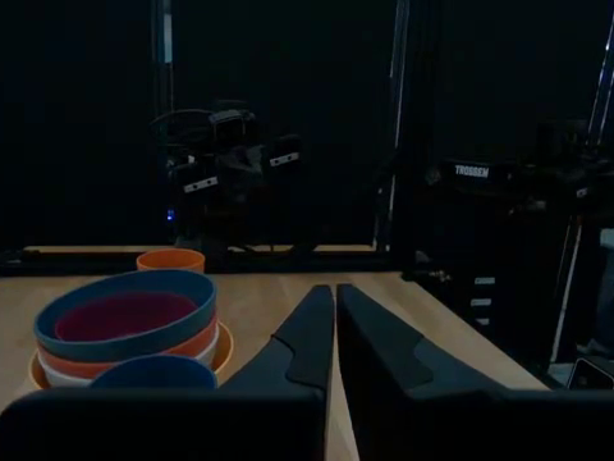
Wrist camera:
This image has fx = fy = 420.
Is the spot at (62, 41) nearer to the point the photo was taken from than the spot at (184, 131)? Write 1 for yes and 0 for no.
0
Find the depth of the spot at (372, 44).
It's about 1419 millimeters away.
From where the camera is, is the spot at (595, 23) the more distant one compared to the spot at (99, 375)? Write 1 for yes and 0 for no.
1
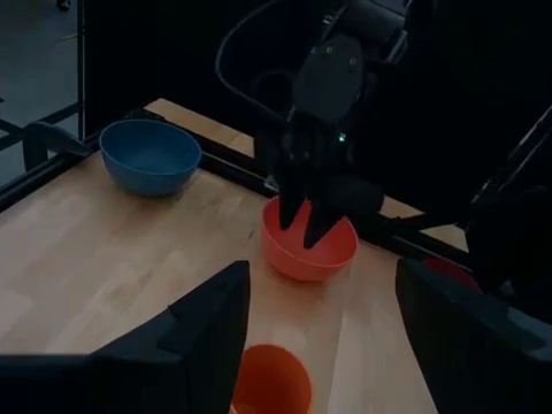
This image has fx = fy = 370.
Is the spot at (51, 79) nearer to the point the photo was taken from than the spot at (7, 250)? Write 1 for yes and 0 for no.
0
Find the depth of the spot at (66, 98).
It's about 2284 millimeters away.
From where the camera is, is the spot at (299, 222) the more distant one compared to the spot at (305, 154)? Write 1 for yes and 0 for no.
1
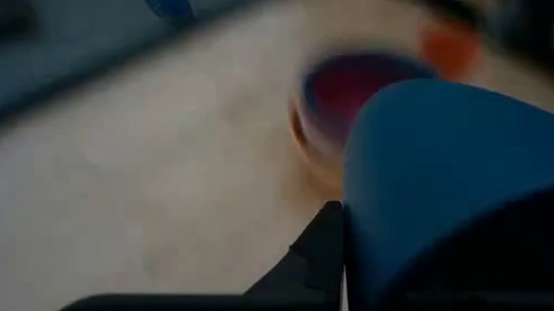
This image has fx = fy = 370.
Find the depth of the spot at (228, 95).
It's about 313 millimeters away.
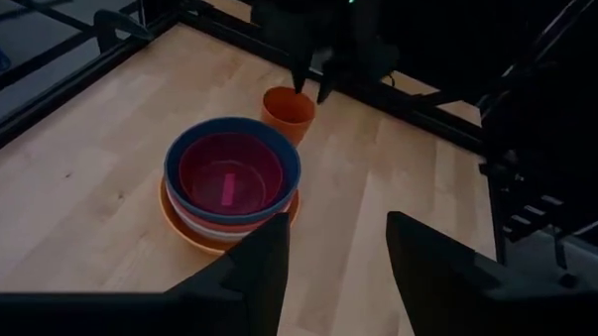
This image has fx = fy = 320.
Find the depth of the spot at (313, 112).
It's about 459 millimeters away.
